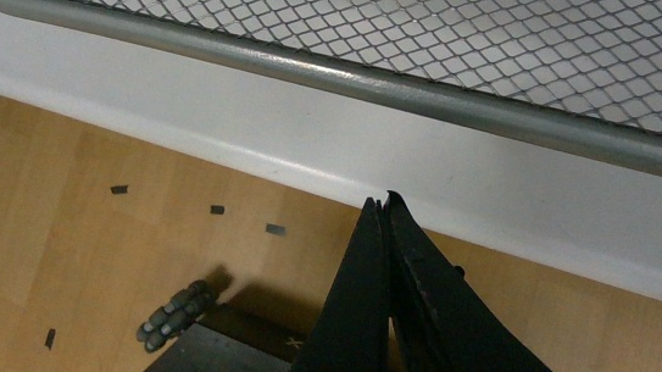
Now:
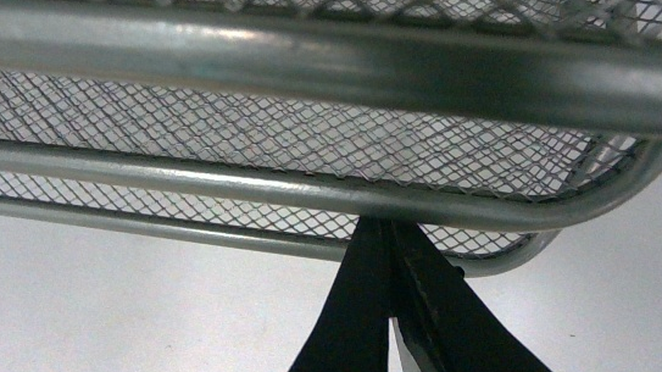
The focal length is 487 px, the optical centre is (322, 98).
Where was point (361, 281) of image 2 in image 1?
on the gripper
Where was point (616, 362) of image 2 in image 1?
out of view
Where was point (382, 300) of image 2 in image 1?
on the gripper
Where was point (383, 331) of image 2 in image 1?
on the gripper
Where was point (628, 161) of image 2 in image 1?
on the gripper
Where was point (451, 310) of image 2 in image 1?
on the gripper
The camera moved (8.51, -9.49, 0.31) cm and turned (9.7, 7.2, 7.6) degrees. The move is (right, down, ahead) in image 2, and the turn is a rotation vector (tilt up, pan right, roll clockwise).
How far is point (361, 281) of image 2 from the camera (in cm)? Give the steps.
In image 1: it moves with the camera, so can't triangulate
Depth by eye: about 7.3 cm
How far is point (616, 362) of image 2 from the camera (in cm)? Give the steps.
In image 1: out of view, so can't triangulate
Depth by eye: about 16.3 cm
